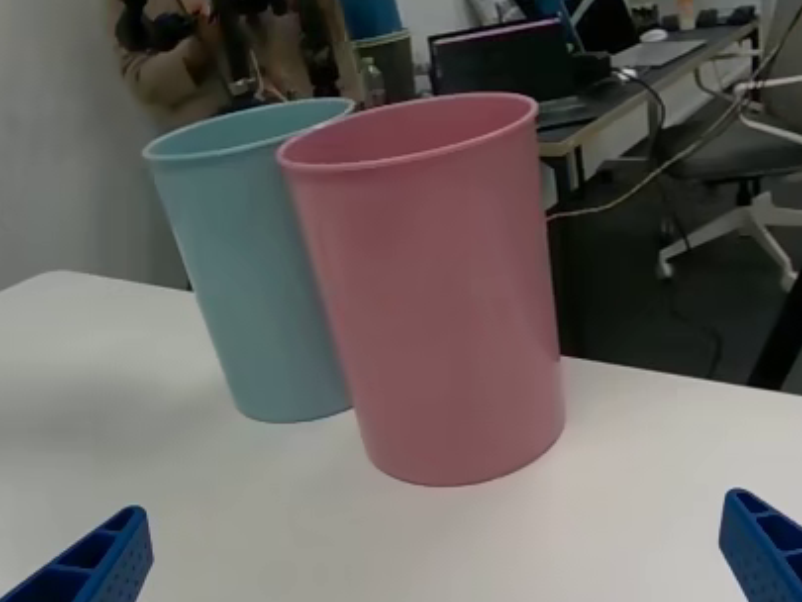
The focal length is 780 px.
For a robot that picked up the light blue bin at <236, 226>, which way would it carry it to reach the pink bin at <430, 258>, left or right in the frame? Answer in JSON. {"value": "right"}
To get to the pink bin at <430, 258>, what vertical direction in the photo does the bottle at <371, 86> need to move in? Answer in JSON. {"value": "down"}
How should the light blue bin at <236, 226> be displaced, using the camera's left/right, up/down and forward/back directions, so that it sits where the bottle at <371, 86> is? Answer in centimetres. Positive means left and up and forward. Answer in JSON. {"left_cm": -0.6, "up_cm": 41.0, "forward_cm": 113.1}
